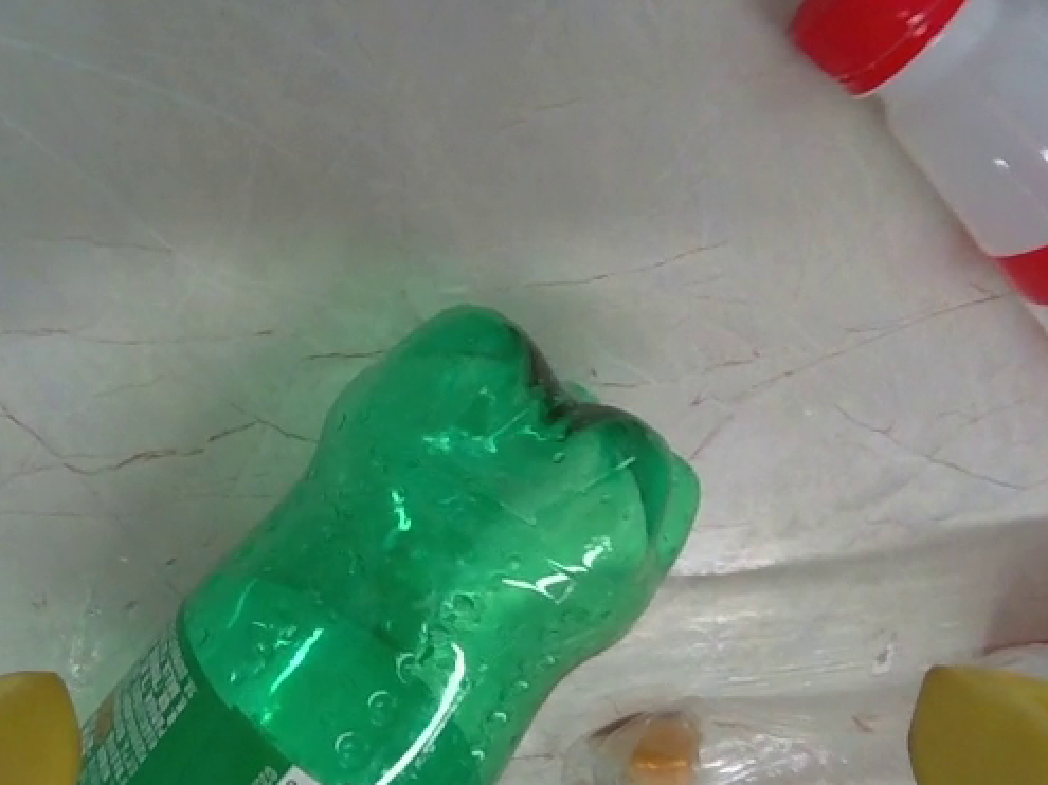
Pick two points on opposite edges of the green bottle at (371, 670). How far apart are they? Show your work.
Physical size ≈ 5.5 cm
Edge pixels: (226, 559), (502, 771)
Size in pixels = sqrt((502 - 226)^2 + (771 - 559)^2) = 348 px
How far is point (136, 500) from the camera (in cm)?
16.0
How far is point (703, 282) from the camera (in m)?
0.175
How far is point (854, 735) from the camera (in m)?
0.208
